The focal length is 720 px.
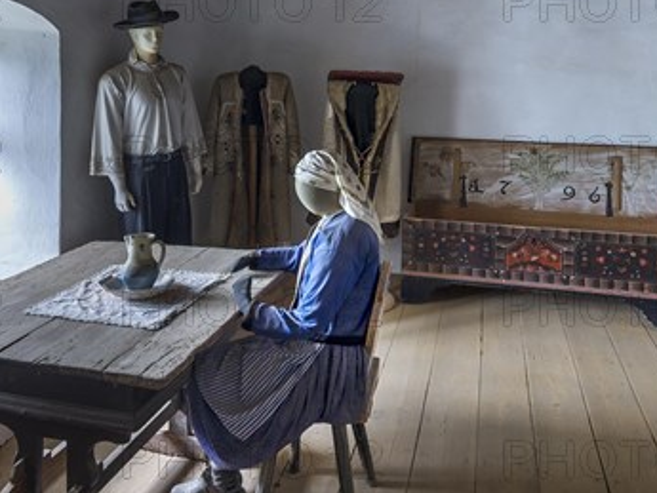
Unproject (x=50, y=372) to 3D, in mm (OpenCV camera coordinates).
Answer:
(-679, 305, 1759)

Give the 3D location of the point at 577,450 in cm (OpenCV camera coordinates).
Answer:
(97, 79, 290)

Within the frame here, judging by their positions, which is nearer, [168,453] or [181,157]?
[168,453]

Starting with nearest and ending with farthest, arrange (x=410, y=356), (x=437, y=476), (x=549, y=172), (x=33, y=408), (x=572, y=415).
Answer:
(x=33, y=408) < (x=437, y=476) < (x=572, y=415) < (x=410, y=356) < (x=549, y=172)

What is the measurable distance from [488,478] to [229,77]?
286 centimetres

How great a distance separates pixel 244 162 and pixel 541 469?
2618mm

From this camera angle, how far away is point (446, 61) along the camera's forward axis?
481 centimetres

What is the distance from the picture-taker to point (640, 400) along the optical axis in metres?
3.33

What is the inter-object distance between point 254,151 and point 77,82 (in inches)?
58.1

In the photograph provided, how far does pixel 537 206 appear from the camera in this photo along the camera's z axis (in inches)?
187

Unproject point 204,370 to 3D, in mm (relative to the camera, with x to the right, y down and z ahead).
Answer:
(-358, 356, 2093)

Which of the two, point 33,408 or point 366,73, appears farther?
point 366,73

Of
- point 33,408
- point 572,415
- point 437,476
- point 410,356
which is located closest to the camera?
point 33,408

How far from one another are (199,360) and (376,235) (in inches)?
25.1

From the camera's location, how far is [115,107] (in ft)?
10.5

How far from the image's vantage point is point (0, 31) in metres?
3.05

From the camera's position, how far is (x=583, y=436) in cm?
300

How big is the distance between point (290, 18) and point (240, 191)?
1.33 meters

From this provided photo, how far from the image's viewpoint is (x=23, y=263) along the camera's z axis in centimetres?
320

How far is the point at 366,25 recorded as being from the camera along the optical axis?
15.9 ft

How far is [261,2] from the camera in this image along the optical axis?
195 inches

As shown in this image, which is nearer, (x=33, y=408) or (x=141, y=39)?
(x=33, y=408)

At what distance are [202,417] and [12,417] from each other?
535mm
